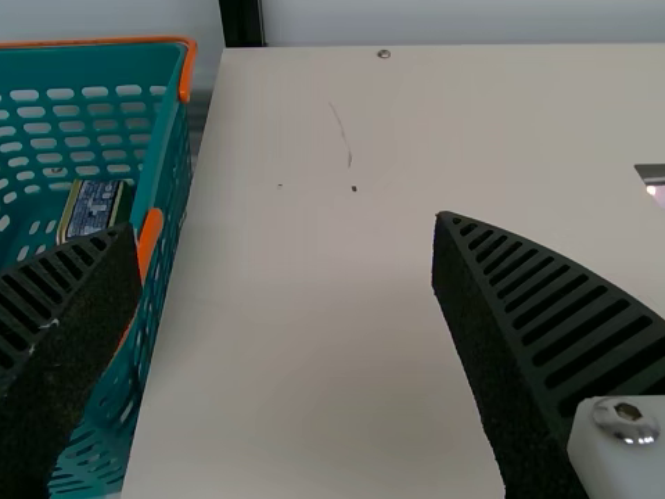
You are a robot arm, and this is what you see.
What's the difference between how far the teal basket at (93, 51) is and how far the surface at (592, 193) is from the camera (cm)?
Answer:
7.8 cm.
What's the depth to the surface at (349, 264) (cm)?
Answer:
39.7 cm.
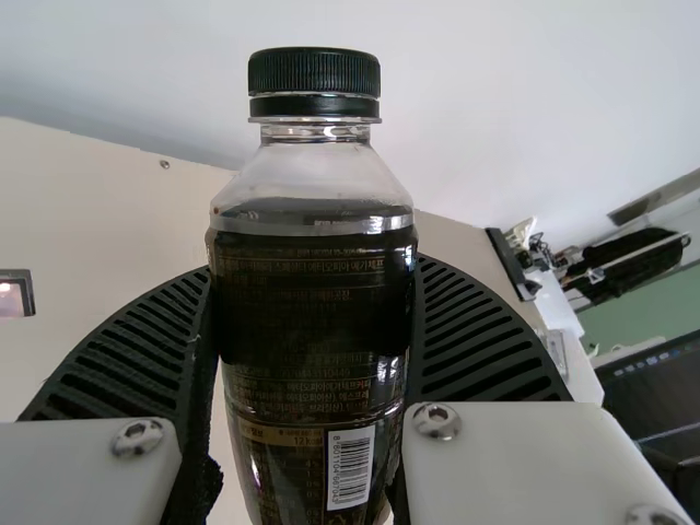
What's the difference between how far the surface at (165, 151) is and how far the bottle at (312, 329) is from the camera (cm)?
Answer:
64.1 cm.
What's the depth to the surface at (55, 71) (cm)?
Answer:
55.4 cm.
